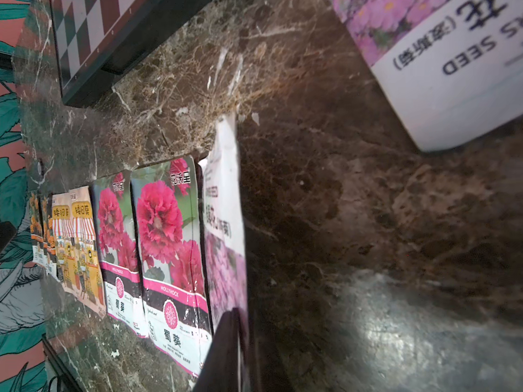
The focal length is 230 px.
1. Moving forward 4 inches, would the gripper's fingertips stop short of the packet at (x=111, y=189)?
Yes
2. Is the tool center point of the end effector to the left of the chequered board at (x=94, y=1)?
No
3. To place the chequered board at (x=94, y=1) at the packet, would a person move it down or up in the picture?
down
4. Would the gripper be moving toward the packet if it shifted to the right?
No
